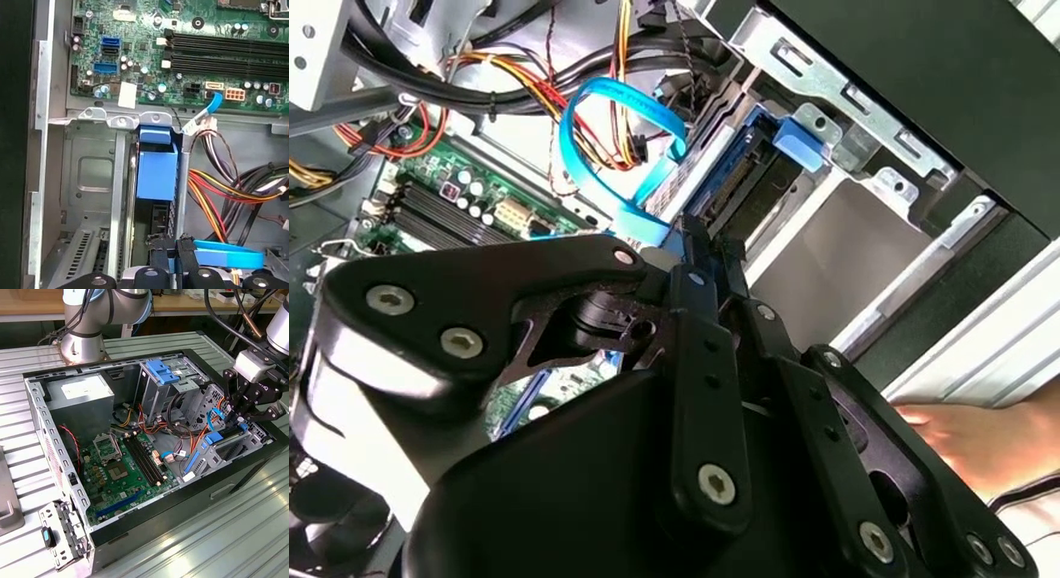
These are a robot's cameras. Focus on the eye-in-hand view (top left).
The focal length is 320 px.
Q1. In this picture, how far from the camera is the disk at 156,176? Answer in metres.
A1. 0.177 metres

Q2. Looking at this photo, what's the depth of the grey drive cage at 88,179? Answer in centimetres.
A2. 33.4 centimetres

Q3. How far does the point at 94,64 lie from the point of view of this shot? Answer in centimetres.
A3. 30.4 centimetres

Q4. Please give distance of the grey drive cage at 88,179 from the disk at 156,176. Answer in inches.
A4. 6.8 inches

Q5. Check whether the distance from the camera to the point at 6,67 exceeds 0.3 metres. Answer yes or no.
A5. no

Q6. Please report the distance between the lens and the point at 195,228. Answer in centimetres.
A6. 33.9 centimetres

